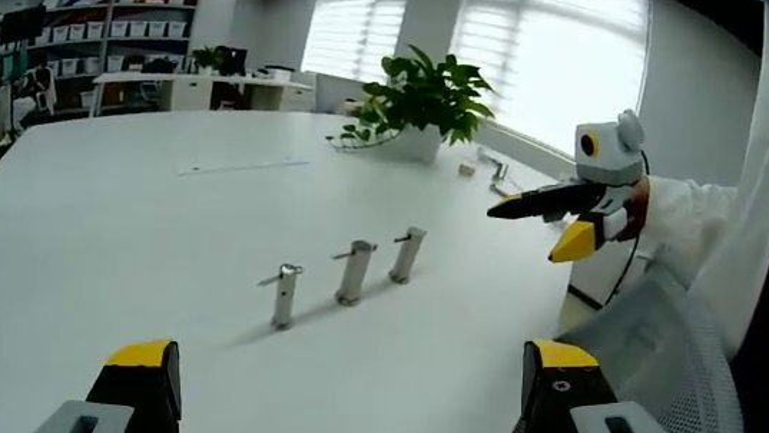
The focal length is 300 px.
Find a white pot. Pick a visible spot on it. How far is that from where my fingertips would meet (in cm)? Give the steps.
Where the fingertips would meet: pixel (353, 356), depth ≈ 11.6 cm
White pot: pixel (414, 144), depth ≈ 91.3 cm
Ahead = object depth − fingertip depth = 91.3 − 11.6 = 79.7 cm
Right of the fingertips ≈ 21.2 cm
Down from the fingertips ≈ -27.7 cm
Straight-line distance = √(ahead² + right² + down²) = √(79.7² + 21.2² + (-27.7)²) = 87.0 cm
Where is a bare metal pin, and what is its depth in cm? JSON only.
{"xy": [414, 237], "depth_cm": 32.2}
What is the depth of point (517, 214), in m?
0.271
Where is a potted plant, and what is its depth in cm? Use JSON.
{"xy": [427, 106], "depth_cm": 82.8}
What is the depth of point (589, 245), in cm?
21.0
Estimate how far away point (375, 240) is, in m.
0.424
